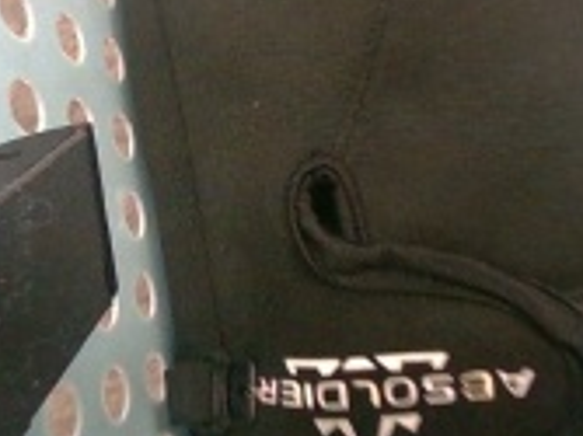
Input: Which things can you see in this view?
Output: I can see black fabric with a loop, a small black buckle and white printed lettering, a pale blue-green surface with round holes, and a dark angular piece.
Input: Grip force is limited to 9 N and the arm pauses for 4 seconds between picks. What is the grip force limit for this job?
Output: The grip force limit is 9 N.
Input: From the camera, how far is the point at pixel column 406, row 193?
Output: I'd say 0.131 m.
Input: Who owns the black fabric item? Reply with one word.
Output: Unknown
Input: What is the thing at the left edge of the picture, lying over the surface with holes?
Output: It is a dark, flat-sided angular piece, which may be part of the gripper.
